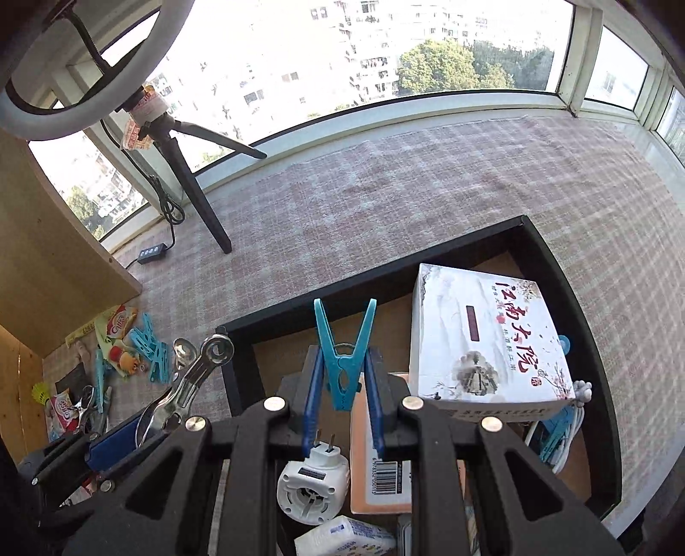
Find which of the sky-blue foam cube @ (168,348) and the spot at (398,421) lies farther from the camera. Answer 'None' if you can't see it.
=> None
Do you have the blue plastic clothespin in sight? Yes or no?
=> Yes
Camera distance of the orange packet @ (377,479)? Answer 'None' if you can't see it.
=> About 144 mm
Depth order question: does the spot at (433,89) come after the spot at (495,305) going away from the camera? Yes or no?
=> Yes
